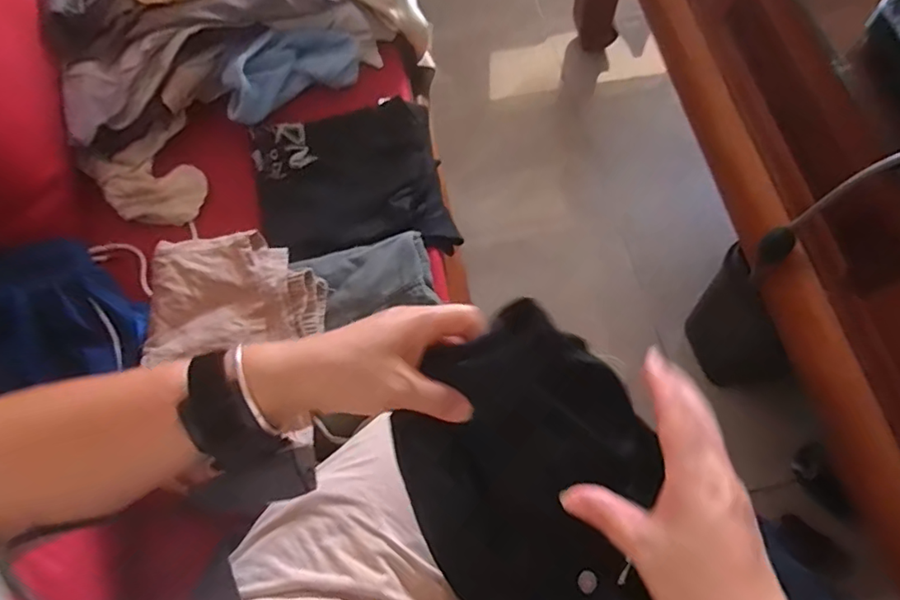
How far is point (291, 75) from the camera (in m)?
0.691
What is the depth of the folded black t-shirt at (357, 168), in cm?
69.6
